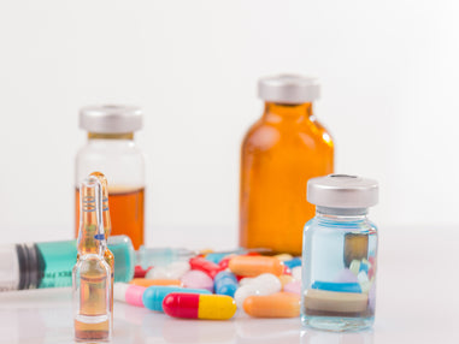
farther one between the glass bottle at 282,164 and the silver vial cap at 342,191	the glass bottle
physical length of the blue glass vial at 340,254	4.4cm
the blue glass vial at 340,254 grip opening	2.1cm
d(the glass bottle at 282,164, the blue glass vial at 340,254)	8.5cm
the capsule at 199,306 major axis length	2.1cm
the glass bottle at 282,164 width (real)	3.0cm
est. length of the silver vial cap at 342,191	1.9cm
